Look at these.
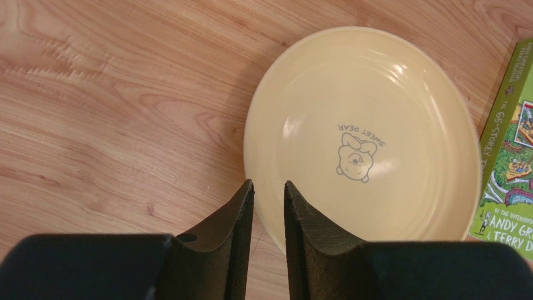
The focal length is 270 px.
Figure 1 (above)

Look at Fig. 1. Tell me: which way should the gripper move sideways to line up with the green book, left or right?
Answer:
right
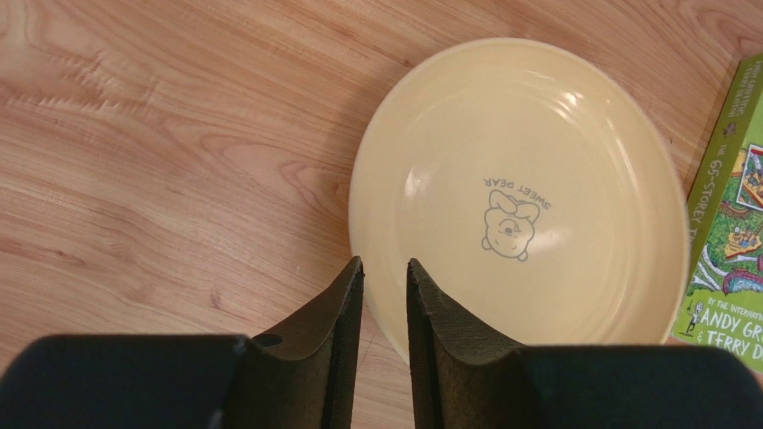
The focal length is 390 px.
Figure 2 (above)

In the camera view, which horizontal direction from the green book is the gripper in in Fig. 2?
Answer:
left
